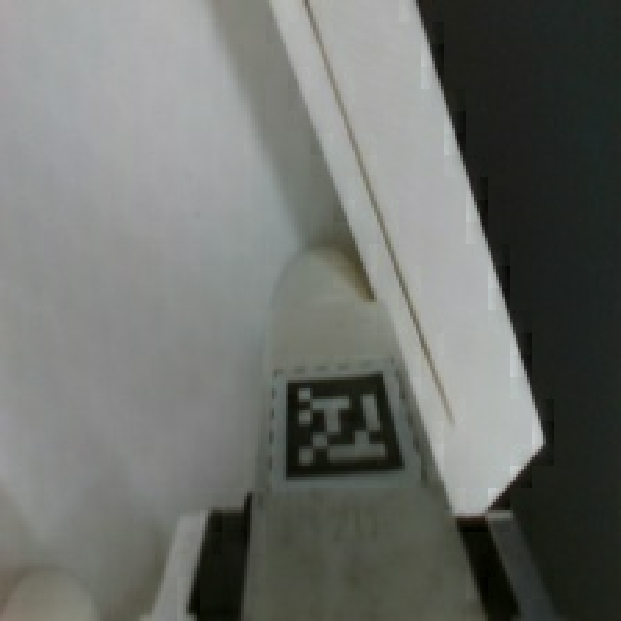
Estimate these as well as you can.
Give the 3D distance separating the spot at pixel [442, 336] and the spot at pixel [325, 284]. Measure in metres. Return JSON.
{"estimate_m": 0.032}

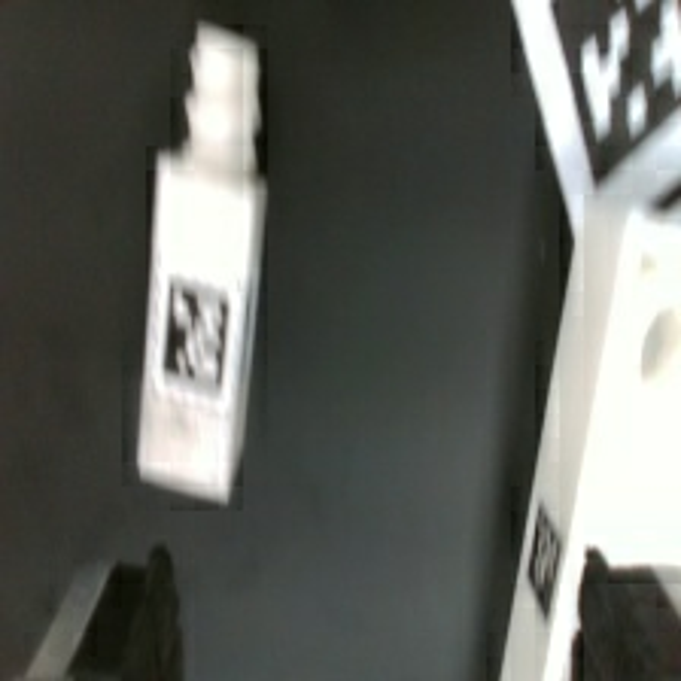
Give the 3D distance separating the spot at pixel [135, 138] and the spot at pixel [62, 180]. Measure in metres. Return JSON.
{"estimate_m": 0.029}

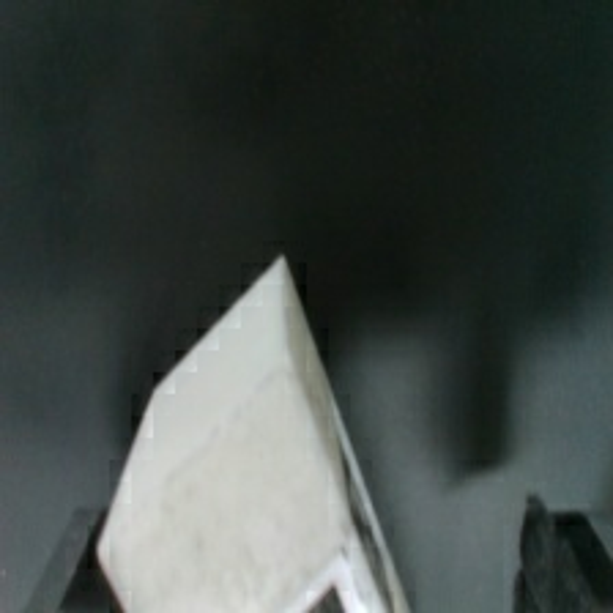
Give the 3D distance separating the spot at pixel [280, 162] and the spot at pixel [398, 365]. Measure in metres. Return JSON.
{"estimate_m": 0.034}

